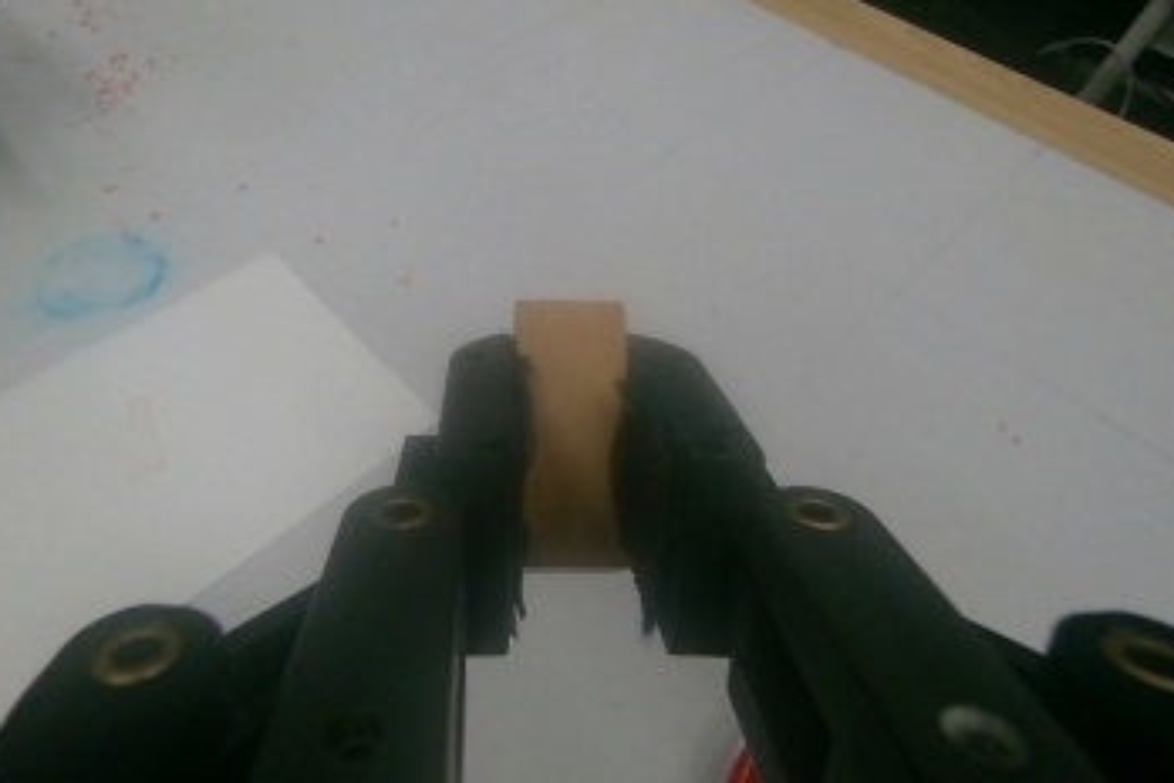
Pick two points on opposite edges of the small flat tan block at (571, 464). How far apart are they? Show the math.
Actual span ≈ 4.0 cm
Edges: (571, 302), (571, 568)
Span in the image = 568 - 302 = 266 px
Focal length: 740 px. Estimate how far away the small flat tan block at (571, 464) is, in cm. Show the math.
Depth = focal length · actual span / span in the image = 740 · 4.0 / 266 = 11.1 cm
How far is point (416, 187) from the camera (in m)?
0.326
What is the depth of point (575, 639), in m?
0.211
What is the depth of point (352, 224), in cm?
30.9
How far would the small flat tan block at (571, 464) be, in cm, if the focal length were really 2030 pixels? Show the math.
Depth = focal length · actual span / span in the image = 2030 · 4.0 / 266 = 30.5 cm
